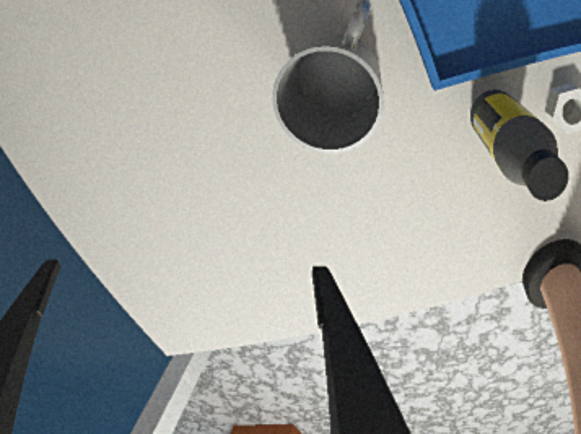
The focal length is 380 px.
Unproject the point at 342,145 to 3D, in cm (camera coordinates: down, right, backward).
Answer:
(-5.1, 3.8, -26.6)

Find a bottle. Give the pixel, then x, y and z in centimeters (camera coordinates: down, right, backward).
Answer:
[519,143], at (-4.8, 15.2, -21.7)

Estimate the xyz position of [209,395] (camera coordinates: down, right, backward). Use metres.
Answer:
(1.320, -0.576, -2.534)

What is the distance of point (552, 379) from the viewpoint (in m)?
1.753

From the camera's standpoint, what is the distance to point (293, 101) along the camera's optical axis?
29.7 cm

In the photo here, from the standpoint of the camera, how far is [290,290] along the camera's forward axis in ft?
1.541

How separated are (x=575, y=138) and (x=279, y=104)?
0.946 feet

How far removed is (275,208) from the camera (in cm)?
41.0

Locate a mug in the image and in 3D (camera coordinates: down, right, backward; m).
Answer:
[331,91], at (-0.112, 0.038, -0.326)

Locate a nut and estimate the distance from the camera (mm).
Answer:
(575,116), 276 mm

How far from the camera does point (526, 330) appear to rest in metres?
1.605

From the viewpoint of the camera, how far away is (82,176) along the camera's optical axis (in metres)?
0.444

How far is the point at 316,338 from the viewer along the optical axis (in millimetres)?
1920

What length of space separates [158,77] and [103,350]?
16.44 inches

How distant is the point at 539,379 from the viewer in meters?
1.771
